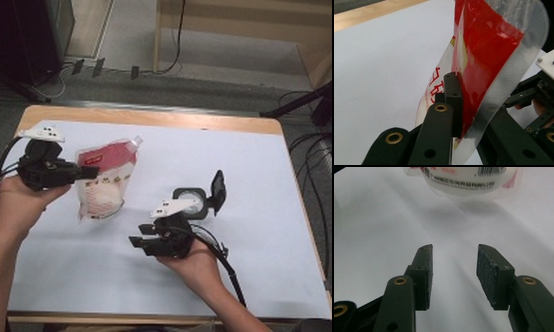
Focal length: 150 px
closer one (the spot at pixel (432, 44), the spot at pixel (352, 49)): spot at pixel (352, 49)
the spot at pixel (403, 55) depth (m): 0.329
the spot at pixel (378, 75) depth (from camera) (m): 0.283
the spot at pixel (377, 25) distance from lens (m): 0.355
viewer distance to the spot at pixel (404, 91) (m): 0.281
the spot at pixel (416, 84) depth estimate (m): 0.298
